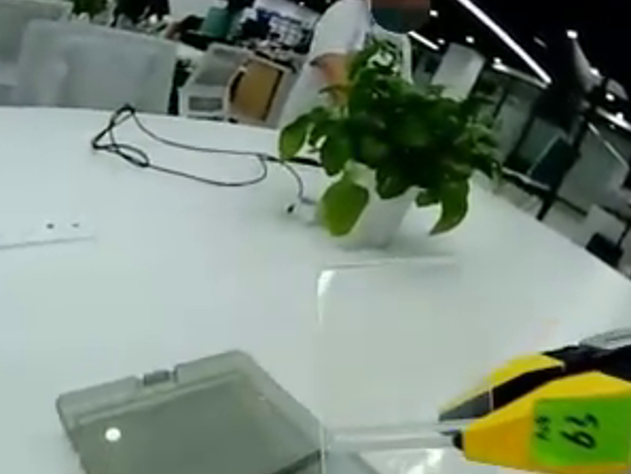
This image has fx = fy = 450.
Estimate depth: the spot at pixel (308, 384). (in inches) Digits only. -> 15.5
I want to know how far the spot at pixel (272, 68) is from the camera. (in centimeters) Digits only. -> 461.7
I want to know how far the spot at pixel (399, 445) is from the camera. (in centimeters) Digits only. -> 12.1
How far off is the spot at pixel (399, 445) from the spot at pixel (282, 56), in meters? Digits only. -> 5.214
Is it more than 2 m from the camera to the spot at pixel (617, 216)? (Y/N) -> Y
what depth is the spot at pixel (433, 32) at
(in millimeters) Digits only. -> 5261
